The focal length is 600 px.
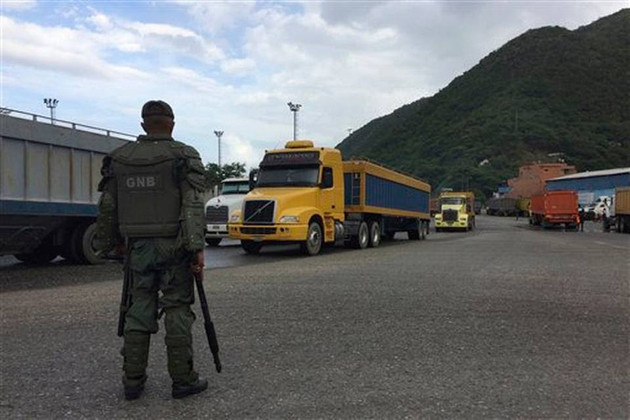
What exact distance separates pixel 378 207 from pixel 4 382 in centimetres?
1747

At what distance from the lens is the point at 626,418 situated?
395 centimetres

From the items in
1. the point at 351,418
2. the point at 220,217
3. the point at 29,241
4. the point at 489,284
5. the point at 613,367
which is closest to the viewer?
the point at 351,418

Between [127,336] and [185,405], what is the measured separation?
64 cm

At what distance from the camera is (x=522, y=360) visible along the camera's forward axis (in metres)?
5.26

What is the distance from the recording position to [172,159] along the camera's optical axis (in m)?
4.32

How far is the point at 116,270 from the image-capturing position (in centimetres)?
1255

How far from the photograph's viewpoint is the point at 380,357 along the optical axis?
5340mm

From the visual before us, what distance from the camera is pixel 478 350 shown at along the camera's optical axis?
5.59m

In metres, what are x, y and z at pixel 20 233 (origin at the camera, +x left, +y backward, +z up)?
(5.80, -11.74, -0.47)

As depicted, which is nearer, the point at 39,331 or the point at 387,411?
the point at 387,411

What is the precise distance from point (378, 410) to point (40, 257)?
1209 centimetres

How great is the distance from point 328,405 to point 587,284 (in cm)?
751

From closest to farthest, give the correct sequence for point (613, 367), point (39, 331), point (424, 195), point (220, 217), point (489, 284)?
point (613, 367) < point (39, 331) < point (489, 284) < point (220, 217) < point (424, 195)

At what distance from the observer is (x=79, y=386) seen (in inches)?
180

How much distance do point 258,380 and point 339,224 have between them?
45.1 feet

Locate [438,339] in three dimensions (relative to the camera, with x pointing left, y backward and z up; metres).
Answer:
(-1.24, -6.02, -1.31)

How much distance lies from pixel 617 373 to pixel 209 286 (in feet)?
20.5

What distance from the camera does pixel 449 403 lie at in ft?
13.7

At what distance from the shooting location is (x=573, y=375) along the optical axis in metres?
4.86

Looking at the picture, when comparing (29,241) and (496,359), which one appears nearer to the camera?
(496,359)

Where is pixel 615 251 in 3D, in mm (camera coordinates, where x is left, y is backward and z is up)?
(-9183, -18188, -1282)

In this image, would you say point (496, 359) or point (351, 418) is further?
point (496, 359)
